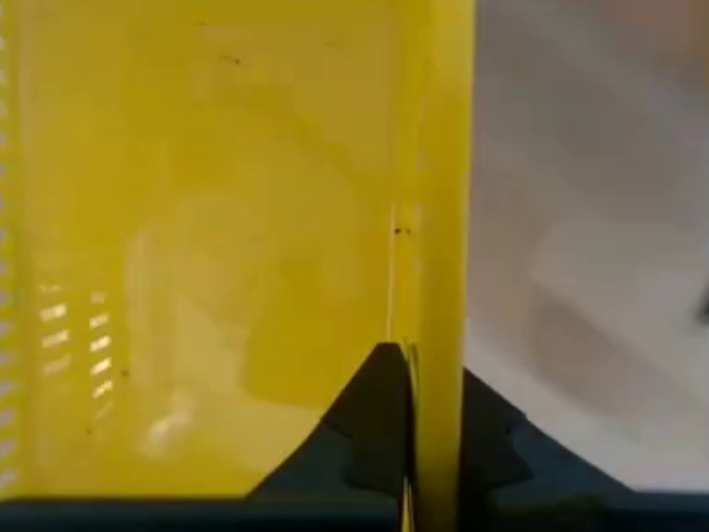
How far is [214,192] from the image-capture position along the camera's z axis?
196 millimetres

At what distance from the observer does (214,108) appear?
0.634 ft

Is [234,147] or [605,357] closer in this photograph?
[234,147]

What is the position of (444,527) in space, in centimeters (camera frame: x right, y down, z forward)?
(1.0, 3.0, 6.8)

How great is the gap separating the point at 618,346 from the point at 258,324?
208 millimetres

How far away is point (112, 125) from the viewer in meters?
0.200

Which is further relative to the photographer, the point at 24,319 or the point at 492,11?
the point at 492,11

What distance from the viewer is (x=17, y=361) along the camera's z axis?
0.204 m

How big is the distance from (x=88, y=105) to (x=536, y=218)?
0.227 m

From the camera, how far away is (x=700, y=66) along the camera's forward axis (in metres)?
0.338

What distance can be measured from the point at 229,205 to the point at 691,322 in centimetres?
25.7

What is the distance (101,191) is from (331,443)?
16.8 centimetres

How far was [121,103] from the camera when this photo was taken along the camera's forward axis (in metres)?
0.199

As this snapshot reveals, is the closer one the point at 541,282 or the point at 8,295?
the point at 8,295

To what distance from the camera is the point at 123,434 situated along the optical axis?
8.11 inches

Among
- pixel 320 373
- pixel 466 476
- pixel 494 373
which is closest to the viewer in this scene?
pixel 466 476

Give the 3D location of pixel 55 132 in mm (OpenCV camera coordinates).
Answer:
(-104, -46, 203)

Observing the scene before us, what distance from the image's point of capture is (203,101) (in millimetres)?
194

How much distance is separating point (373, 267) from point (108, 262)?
0.094m

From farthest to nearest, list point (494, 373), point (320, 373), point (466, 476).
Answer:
point (494, 373)
point (320, 373)
point (466, 476)

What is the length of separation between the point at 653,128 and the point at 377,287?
233 millimetres

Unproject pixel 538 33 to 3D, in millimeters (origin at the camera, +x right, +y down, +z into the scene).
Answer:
(106, -134, 338)

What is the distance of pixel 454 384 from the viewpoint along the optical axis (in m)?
0.069
